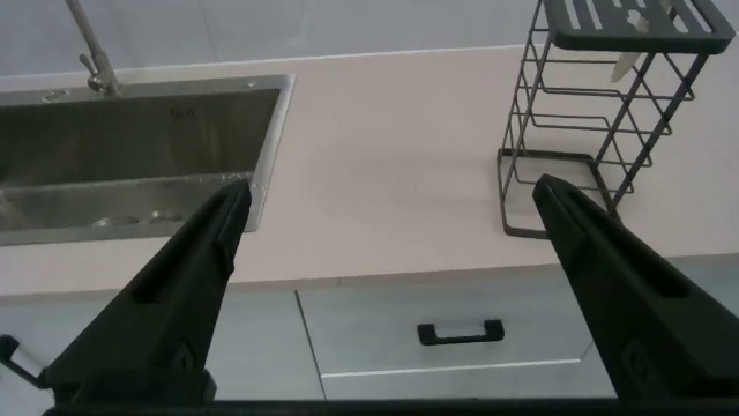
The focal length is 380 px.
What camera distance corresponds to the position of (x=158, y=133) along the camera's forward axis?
691 millimetres

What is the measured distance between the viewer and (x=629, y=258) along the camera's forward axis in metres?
0.087

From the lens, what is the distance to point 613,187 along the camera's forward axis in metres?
0.428

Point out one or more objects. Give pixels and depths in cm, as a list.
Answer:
- rack (601, 116): 55.2 cm

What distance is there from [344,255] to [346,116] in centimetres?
28.4

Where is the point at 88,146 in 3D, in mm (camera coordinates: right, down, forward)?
(-515, -124, 697)

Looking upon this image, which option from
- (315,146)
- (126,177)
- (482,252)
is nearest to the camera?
(482,252)

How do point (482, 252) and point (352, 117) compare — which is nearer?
point (482, 252)

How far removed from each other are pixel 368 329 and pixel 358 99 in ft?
1.207

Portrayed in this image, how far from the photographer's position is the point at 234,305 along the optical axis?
38.0 cm

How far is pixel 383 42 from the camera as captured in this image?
2.499ft

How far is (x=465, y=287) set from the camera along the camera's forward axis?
378 millimetres

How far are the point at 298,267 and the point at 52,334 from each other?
0.968ft

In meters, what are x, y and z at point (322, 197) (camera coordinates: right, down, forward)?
(-0.051, -0.018, 0.433)

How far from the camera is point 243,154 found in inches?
28.00

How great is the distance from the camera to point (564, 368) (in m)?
0.526

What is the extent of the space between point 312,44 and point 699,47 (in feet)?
2.089

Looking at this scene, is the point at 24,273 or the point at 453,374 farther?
the point at 453,374
